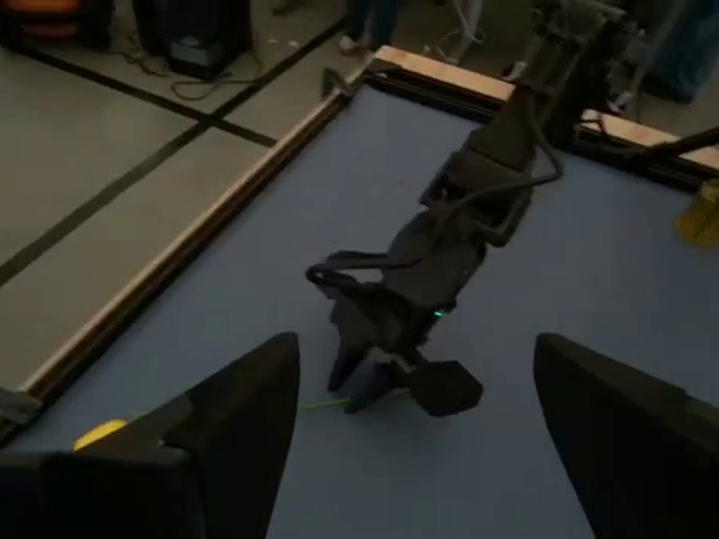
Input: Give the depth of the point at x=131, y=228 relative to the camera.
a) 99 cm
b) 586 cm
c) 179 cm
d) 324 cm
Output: c
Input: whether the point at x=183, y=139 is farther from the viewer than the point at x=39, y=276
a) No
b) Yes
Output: b
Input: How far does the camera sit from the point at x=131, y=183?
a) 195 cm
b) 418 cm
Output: a
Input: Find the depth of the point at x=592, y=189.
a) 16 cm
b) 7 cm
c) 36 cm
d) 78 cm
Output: d
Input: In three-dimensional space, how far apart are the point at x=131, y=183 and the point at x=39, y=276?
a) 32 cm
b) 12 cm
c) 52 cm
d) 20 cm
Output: c
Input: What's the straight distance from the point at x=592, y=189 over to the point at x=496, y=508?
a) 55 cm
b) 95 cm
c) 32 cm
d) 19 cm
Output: a
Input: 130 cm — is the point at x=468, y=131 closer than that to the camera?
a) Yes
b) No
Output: a
